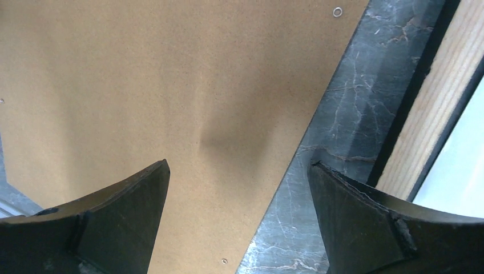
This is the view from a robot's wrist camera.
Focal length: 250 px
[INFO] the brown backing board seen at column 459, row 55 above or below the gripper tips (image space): above
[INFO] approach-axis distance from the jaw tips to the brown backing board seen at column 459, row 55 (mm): 16
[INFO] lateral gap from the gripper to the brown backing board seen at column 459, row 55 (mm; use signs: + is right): 99
